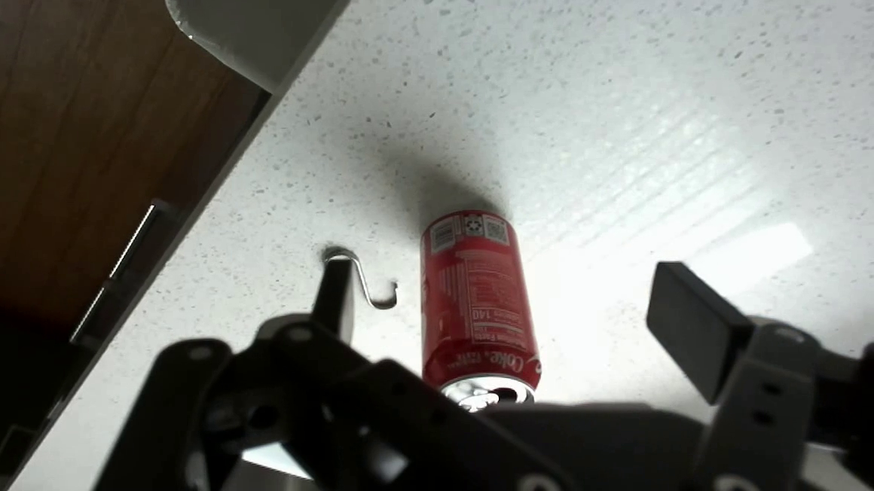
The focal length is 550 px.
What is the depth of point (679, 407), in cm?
52.9
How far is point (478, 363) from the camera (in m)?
0.28
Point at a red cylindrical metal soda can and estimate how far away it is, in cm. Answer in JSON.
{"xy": [480, 352], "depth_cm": 27.9}
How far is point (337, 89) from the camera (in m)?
0.30
